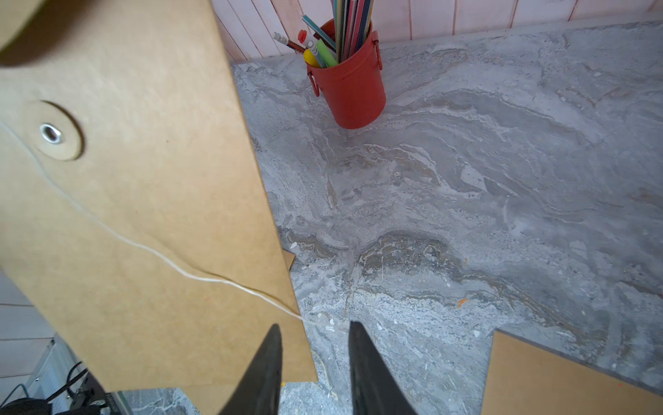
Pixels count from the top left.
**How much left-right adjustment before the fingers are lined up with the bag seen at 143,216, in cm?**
left by 8.8

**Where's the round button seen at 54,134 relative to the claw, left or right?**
left

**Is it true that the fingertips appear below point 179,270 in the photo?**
Yes.

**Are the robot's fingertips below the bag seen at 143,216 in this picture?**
Yes.

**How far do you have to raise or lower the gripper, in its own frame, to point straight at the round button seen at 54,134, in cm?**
up by 6.8

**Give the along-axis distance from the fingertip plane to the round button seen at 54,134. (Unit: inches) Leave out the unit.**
1.6

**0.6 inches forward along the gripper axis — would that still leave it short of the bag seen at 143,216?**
Yes.

